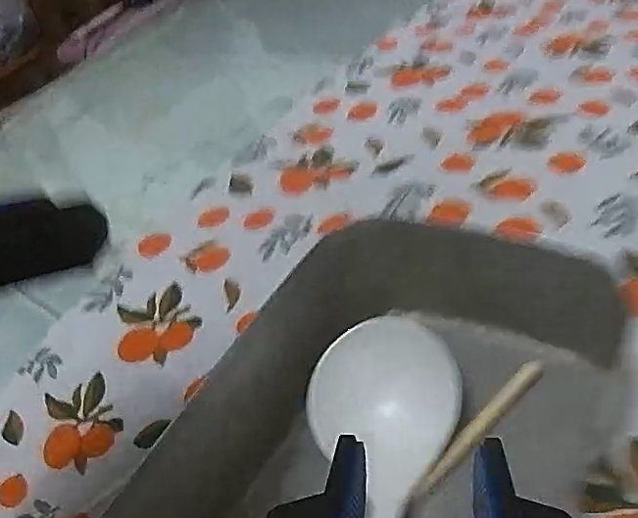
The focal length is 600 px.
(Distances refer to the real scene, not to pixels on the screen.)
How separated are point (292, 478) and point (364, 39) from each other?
17.21 inches

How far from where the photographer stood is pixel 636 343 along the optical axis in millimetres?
219

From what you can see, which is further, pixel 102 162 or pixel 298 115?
pixel 102 162

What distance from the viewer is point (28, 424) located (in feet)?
0.955

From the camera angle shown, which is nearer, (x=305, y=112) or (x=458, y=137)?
(x=458, y=137)

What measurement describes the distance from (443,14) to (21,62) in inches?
60.65

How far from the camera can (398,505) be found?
188mm

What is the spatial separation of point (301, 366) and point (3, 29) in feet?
5.988

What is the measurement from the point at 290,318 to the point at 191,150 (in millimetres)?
286

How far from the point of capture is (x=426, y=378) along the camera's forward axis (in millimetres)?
207

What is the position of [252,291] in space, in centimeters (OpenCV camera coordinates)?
(-3.5, 1.6, 31.3)

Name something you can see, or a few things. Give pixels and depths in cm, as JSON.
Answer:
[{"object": "white ladle", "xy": [386, 399], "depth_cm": 21.0}, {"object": "grey tray", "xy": [472, 276], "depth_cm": 22.7}, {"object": "wooden chopstick", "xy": [484, 423], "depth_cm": 20.9}]

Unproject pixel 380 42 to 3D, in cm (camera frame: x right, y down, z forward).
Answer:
(5.1, -19.7, 52.4)

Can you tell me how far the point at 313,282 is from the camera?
23.3cm

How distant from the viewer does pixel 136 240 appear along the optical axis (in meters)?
0.391

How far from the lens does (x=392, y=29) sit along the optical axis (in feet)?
1.783

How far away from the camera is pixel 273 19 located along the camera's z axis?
68.2cm

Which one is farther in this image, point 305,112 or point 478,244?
point 305,112
